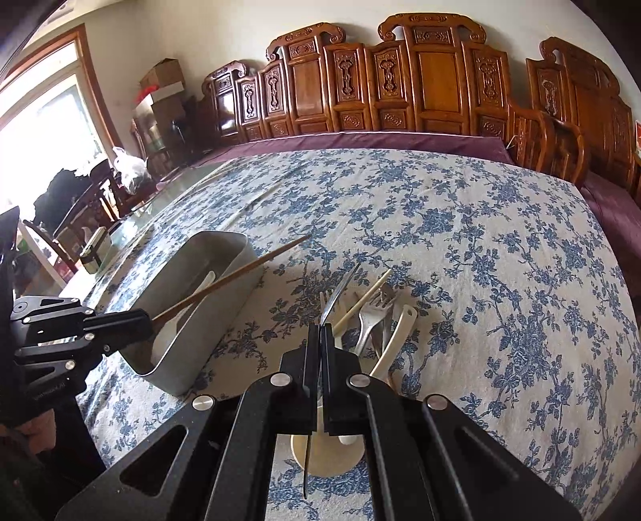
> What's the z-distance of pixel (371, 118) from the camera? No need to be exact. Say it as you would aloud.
Forty-one inches
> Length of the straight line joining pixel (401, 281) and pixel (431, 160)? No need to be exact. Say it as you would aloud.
Fourteen inches
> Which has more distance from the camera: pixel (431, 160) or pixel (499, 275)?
Pixel (431, 160)
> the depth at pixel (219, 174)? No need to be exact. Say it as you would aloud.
Twenty-seven inches
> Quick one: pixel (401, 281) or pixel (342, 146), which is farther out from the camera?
Pixel (342, 146)
